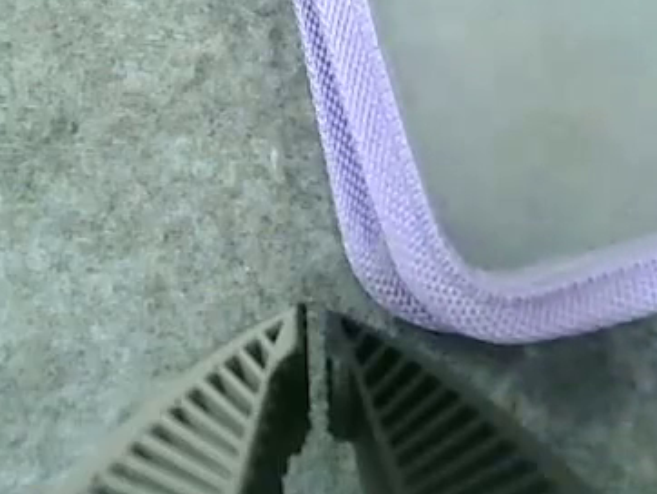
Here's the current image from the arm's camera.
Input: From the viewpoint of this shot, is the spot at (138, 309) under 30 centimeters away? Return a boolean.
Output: true
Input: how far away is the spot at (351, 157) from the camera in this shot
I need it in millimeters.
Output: about 153 millimeters
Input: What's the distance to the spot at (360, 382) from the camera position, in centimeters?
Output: about 11.4 centimeters
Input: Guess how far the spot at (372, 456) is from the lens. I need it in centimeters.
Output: about 10.5 centimeters
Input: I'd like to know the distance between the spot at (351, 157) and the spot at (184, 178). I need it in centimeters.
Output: about 3.3 centimeters
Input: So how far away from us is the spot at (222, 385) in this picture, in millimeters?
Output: about 116 millimeters
